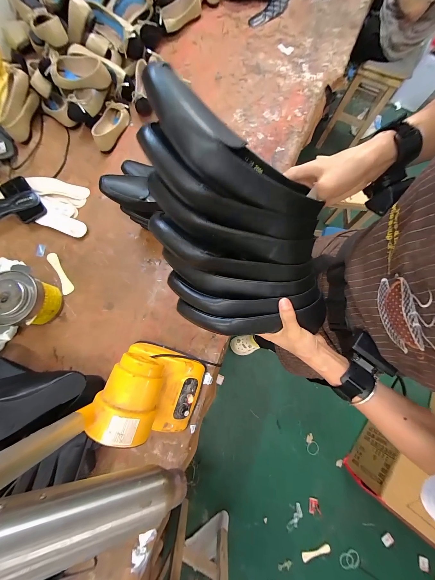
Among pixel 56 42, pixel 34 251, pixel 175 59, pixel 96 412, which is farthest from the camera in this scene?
pixel 175 59

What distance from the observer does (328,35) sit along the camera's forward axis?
859 mm

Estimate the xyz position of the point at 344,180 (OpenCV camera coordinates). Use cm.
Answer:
(14.1, -12.2, 23.4)

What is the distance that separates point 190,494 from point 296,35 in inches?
86.40

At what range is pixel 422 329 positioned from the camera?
7.52 inches

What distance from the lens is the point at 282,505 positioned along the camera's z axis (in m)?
1.201

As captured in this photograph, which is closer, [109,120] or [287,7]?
[109,120]

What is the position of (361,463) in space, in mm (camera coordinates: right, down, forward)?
(744, 900, 1090)

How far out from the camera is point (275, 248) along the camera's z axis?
25.3 centimetres

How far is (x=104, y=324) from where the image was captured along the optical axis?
0.616m

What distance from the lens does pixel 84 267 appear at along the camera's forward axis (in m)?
0.660

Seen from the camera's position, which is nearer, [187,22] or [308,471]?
[187,22]

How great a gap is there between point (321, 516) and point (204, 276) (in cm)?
162.2

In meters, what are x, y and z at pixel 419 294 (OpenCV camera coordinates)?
(0.182, 0.004, 0.189)

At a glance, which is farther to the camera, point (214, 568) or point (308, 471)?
point (308, 471)

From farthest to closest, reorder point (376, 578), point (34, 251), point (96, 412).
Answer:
1. point (376, 578)
2. point (34, 251)
3. point (96, 412)

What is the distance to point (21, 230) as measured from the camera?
65.9 centimetres

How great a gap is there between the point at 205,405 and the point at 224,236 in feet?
1.687

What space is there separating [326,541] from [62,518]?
163.0cm

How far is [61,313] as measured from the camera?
61.9 centimetres

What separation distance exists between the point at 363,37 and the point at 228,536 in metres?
2.542

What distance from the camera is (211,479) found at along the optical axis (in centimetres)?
120.1

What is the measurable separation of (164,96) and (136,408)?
46.5 centimetres
